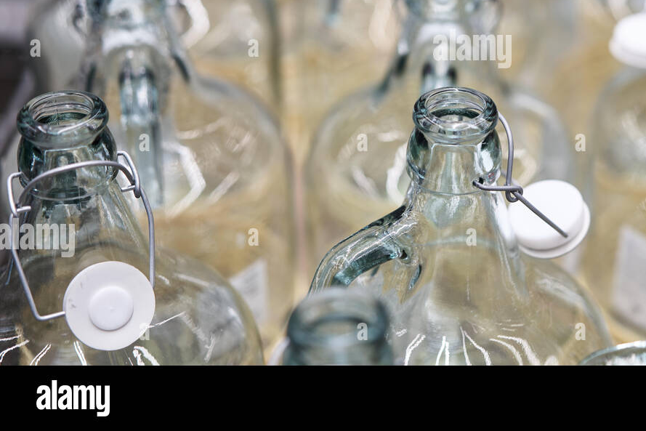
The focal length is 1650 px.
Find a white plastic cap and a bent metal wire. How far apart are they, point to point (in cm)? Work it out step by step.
White plastic cap: at (109, 305), depth ≈ 54.8 cm
Bent metal wire: at (510, 182), depth ≈ 56.5 cm
Offset in the image plane ≈ 13.9 cm
Depth offset = 56.5 - 54.8 = 1.7 cm
Total distance = √(offset in the image plane² + depth offset²) = √(13.9² + 1.7²) = 14.0 cm
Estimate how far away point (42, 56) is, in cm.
79.6
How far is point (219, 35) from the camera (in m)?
0.820
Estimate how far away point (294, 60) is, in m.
0.894
